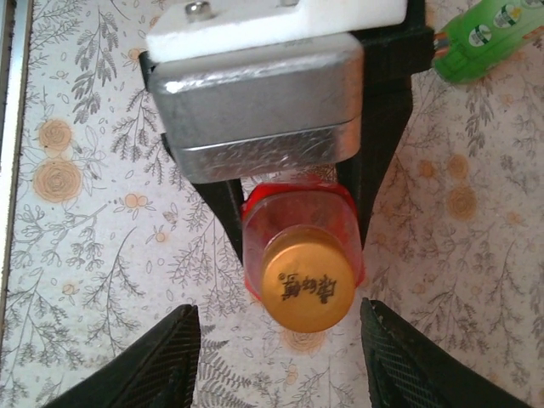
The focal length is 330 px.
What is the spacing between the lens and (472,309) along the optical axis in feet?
1.165

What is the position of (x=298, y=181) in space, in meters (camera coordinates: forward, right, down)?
(0.147, 0.011, -0.011)

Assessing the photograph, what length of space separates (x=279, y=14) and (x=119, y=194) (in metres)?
0.277

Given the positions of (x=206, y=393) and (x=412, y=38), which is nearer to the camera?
(x=412, y=38)

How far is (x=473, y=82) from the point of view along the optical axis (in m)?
0.374

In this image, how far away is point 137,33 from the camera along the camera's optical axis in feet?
1.021

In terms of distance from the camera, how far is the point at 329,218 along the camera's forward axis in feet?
0.473

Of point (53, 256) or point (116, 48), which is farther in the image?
point (116, 48)

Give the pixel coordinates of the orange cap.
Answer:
(306, 285)

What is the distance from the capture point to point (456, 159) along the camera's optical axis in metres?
0.363

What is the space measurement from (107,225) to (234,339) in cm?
15.6

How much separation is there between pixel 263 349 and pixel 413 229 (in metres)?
0.196

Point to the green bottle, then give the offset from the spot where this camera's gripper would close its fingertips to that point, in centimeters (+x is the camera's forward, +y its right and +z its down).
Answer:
(480, 38), offset (20.9, 19.1, -18.9)

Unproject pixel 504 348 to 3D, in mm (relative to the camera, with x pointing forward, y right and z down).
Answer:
(359, 254, 155)

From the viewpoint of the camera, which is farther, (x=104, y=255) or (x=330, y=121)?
(x=104, y=255)

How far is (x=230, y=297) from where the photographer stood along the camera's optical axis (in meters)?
0.311

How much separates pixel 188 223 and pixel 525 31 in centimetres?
33.4

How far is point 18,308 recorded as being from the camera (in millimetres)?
279

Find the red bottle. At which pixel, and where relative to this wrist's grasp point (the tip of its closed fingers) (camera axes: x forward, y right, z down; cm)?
[297, 212], offset (4.7, 0.9, -3.0)

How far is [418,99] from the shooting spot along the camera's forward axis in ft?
1.181
